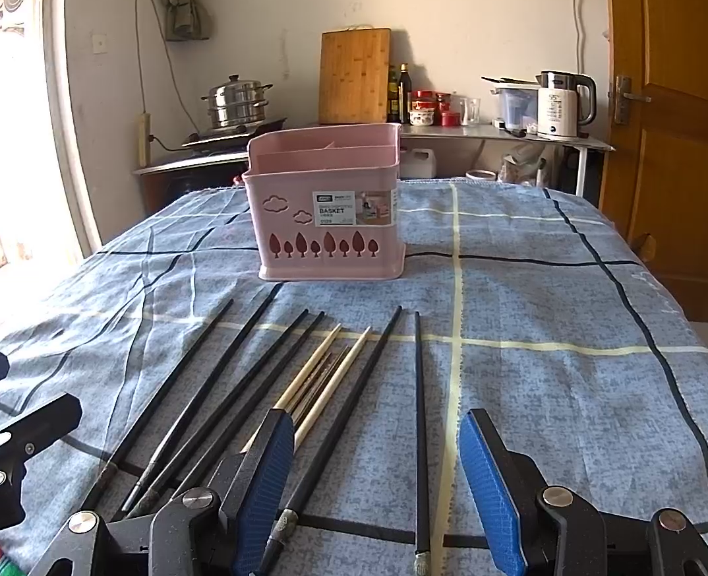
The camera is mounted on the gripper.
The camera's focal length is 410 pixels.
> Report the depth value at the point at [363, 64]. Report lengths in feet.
5 feet
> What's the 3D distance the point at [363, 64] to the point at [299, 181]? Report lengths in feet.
5 feet
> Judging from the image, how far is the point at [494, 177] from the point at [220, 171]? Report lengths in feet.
4 feet
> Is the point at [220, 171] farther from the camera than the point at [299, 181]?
yes
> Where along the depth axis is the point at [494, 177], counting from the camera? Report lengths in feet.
5 feet
